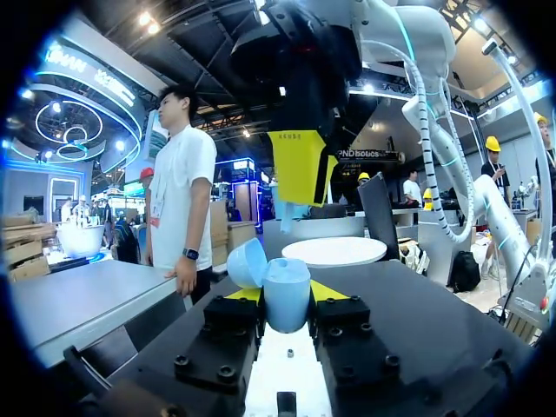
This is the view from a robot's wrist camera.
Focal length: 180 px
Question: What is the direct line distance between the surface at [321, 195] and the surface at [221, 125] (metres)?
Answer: 6.463 metres

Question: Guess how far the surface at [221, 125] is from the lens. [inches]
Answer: 213.5 inches

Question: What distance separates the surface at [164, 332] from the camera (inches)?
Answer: 9.9 inches

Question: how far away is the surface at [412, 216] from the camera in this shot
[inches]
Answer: 91.8 inches

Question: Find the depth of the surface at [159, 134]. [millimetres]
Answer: 2702 millimetres

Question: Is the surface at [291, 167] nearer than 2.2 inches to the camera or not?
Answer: no

